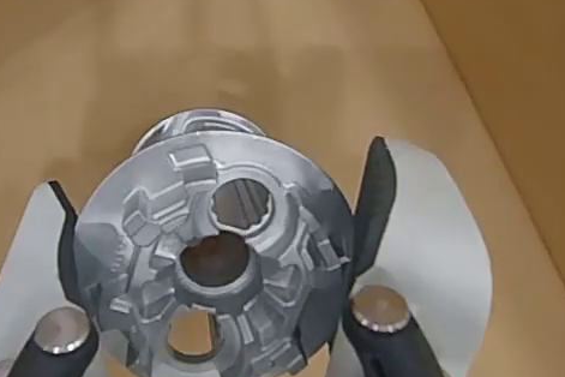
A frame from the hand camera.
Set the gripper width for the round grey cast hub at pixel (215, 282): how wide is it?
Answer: 53 mm
